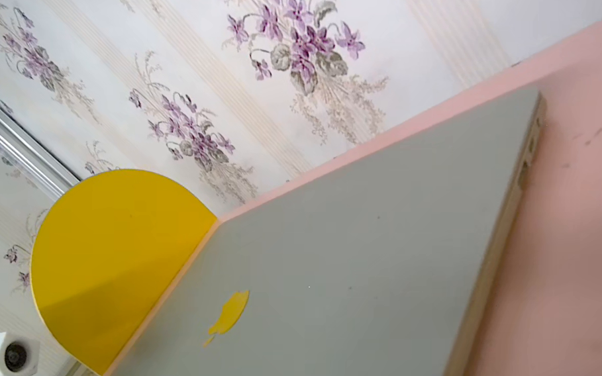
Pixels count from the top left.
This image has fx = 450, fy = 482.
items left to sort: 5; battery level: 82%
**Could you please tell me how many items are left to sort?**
There are 5 items left to sort.

**Please give distance of pixel column 346, row 357 from the laptop lid at column 321, row 366.**
1.1 centimetres

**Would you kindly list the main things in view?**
Laptop, yellow rounded panel, pink surface, floral wallpaper.

**What is the depth value of pixel column 469, row 112?**
21.7 centimetres

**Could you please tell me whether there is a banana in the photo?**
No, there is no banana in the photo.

**For this image, determine the depth of the laptop lid at column 321, row 366.**
15.5 centimetres

**I want the one farther from the camera, pixel column 299, row 284 or pixel column 131, row 253.**
pixel column 131, row 253

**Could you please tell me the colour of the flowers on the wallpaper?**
The flowers on the wallpaper are purple.

